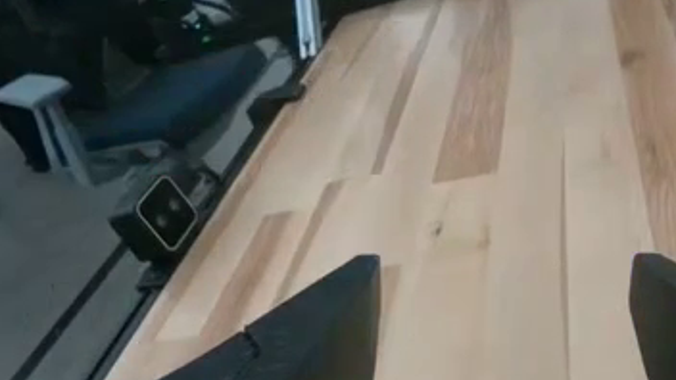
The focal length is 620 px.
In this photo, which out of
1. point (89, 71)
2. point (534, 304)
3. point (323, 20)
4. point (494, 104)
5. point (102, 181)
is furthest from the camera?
point (102, 181)

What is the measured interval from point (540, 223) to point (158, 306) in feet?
0.834

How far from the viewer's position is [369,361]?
0.098 metres

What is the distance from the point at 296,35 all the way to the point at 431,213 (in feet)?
1.521

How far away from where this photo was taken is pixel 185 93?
177.5 cm

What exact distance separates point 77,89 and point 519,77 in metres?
1.486

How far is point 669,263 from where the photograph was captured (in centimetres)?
9.3

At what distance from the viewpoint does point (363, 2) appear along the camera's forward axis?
785 millimetres

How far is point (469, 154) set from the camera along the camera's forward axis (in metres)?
0.423

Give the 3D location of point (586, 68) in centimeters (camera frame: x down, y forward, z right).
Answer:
(-9.3, 44.9, 18.9)

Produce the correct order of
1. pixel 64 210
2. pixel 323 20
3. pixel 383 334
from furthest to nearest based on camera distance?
1. pixel 64 210
2. pixel 323 20
3. pixel 383 334

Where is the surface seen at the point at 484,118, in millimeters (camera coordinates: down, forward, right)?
(-53, 452, 110)

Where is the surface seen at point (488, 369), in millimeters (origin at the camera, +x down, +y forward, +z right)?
(81, 277, 68)

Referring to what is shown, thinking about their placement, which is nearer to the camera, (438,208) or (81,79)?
(438,208)

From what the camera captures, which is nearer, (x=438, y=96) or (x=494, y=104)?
(x=494, y=104)

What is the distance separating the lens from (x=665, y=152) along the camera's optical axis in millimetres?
337

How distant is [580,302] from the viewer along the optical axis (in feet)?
0.923

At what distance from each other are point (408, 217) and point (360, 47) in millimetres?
335

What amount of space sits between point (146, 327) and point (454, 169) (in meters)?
0.221

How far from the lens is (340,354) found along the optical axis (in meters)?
0.082

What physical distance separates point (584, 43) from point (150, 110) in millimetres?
1448

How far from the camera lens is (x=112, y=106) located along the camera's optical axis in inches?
72.62

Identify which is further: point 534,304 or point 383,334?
point 383,334
